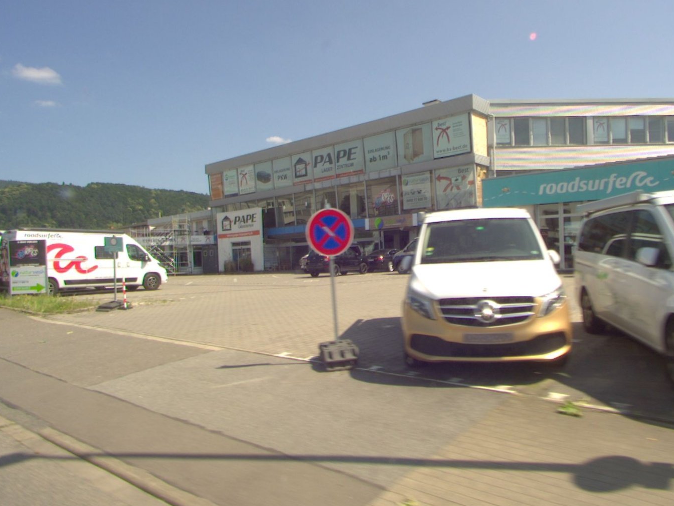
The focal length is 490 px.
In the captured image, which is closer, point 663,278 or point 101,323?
point 663,278

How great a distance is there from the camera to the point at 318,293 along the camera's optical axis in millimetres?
16250

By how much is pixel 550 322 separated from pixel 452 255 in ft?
7.54

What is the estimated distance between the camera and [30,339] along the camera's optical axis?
32.5 feet

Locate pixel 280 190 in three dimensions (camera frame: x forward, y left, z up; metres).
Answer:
(44.57, 4.97, 5.38)

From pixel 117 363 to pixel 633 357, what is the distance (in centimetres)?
708

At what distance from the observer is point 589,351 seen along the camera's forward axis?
6.21m

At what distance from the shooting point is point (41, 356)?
8390 millimetres

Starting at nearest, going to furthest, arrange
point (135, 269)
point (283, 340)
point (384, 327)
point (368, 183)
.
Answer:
point (283, 340), point (384, 327), point (135, 269), point (368, 183)

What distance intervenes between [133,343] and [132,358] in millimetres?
1300

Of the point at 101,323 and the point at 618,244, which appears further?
the point at 101,323

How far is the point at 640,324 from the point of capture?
17.3 feet

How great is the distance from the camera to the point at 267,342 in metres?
8.23

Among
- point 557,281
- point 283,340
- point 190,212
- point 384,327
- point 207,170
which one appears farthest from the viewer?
point 190,212

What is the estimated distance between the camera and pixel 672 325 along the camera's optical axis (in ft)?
15.1

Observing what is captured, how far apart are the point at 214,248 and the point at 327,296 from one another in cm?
3602

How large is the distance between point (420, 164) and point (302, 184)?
39.8 ft

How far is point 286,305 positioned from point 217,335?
4.51 metres

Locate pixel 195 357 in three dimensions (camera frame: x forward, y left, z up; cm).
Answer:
(742, 209, -149)

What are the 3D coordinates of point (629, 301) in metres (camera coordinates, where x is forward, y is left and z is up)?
(5.57, -3.46, -0.55)

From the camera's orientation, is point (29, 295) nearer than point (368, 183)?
Yes

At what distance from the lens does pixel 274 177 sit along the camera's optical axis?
148 ft

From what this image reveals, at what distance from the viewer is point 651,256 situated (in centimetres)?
482
